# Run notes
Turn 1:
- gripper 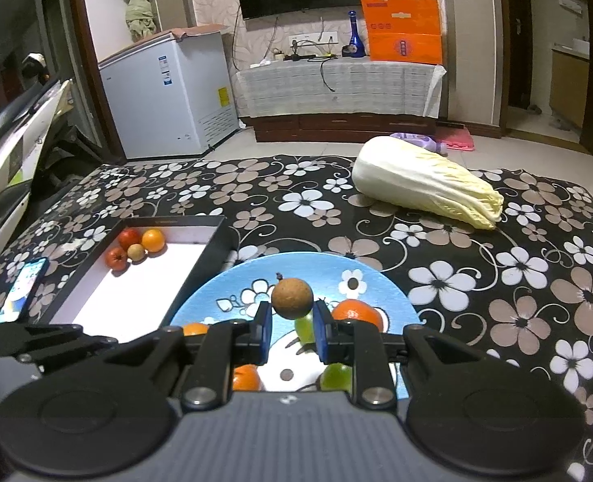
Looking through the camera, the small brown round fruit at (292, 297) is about 0.14 m away.
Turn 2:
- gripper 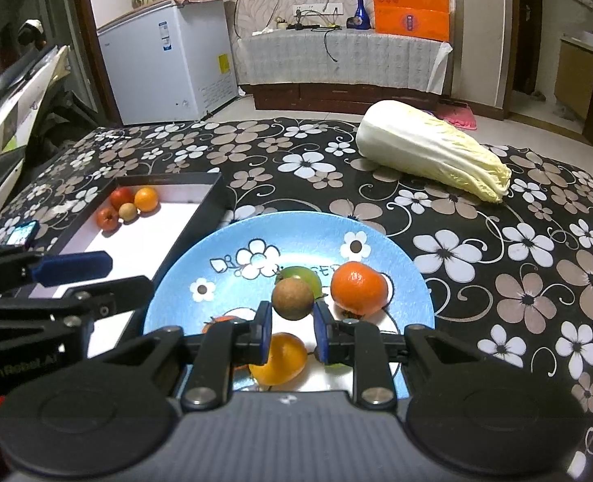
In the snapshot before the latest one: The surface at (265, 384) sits 0.22 m from the camera.
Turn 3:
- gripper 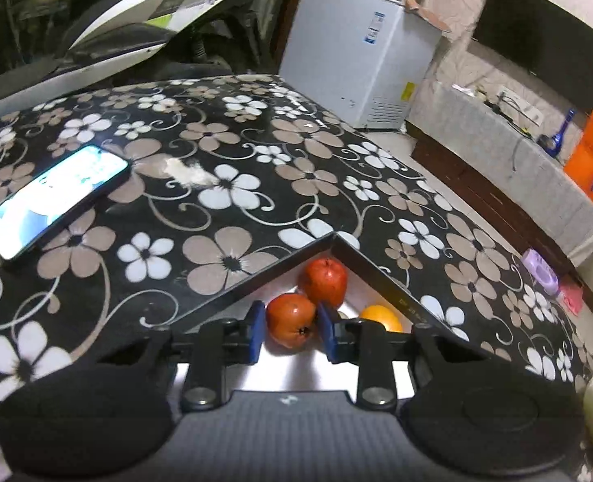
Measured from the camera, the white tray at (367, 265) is 0.19 m away.
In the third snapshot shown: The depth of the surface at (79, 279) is 0.16 m.
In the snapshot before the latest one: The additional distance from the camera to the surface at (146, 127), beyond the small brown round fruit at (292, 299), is 0.47 m.
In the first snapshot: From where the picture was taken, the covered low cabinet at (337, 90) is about 1.56 m away.
